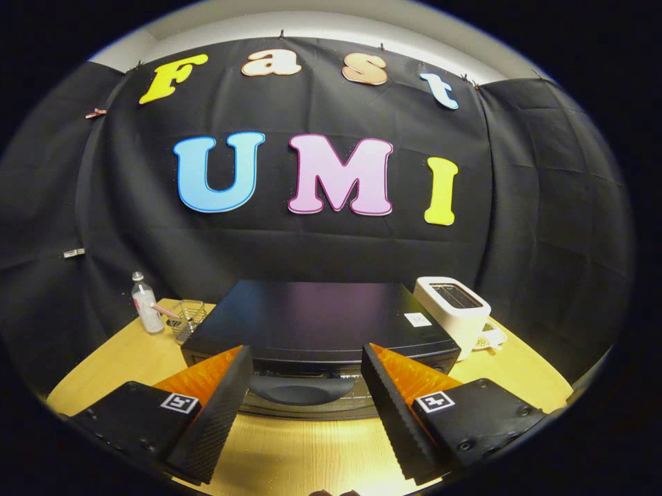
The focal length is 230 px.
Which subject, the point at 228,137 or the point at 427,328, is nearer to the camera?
the point at 427,328

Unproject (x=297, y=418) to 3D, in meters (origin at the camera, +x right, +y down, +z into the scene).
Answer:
(-0.040, 0.290, 0.239)

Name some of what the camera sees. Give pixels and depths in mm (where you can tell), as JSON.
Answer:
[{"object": "curved door handle", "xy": [299, 391]}, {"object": "white slot toaster", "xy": [454, 310], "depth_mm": 371}, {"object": "wire basket", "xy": [187, 319]}, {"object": "black toaster oven", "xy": [316, 319], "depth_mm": 271}, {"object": "wooden table", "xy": [299, 455]}, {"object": "clear bottle", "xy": [144, 303]}]

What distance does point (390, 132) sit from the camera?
0.731 m

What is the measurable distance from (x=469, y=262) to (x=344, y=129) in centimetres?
83.6

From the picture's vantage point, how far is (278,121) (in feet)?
2.114

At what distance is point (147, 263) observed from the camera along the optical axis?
613 millimetres

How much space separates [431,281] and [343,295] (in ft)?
0.932

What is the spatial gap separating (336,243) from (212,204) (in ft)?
1.438

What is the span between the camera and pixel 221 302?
292mm

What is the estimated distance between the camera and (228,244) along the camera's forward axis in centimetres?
68.8

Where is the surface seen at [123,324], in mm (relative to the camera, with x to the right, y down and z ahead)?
(-799, 336, 544)

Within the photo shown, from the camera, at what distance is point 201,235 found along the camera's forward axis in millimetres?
663

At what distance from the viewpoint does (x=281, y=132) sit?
65.6 cm

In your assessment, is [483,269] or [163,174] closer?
[163,174]

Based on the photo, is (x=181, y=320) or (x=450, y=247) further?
(x=450, y=247)

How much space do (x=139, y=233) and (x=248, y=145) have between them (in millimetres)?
522

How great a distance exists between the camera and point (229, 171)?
64.7cm
